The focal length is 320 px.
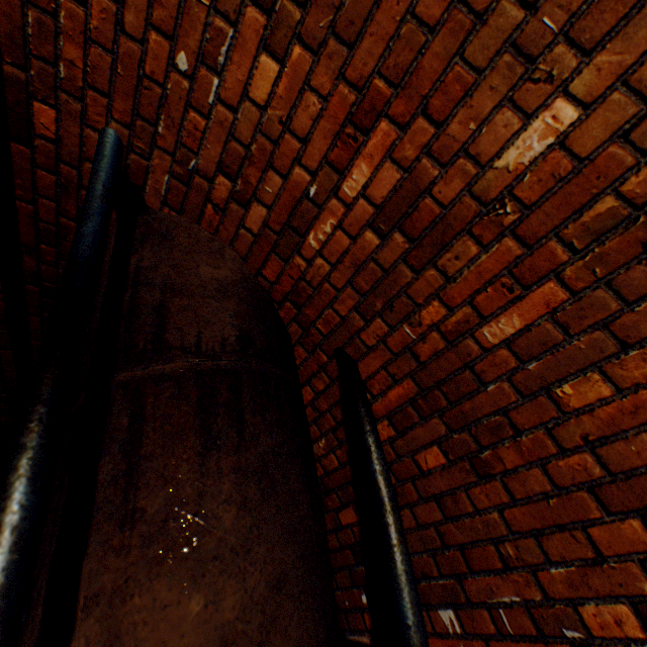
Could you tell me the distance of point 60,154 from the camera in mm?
1443

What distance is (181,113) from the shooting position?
128 cm

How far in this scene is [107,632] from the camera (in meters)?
0.80

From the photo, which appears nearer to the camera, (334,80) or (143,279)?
(334,80)

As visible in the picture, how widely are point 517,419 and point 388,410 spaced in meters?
0.52

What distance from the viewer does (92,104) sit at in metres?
1.30

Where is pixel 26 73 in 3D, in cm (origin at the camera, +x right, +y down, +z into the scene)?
(-112, -95, 123)

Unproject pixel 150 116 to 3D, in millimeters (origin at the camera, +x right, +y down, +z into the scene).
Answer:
(-699, -834, 1305)

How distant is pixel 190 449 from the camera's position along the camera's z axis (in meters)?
1.02

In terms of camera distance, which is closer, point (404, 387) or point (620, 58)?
point (620, 58)

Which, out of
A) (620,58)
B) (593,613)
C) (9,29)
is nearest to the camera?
(620,58)

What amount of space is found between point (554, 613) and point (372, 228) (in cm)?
141

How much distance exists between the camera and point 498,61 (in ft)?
2.90

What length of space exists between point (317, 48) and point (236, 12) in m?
0.29

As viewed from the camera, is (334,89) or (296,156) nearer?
(334,89)

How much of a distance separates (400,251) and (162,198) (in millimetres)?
1148

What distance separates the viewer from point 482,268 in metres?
1.08

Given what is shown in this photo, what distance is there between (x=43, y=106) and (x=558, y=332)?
2.08m

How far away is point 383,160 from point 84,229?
3.60 ft

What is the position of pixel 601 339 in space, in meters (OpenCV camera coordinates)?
(0.79, 0.04, 0.92)

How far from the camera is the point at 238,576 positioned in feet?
2.94

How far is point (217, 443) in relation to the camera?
3.48 feet

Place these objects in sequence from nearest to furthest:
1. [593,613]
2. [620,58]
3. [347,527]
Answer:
[620,58], [593,613], [347,527]
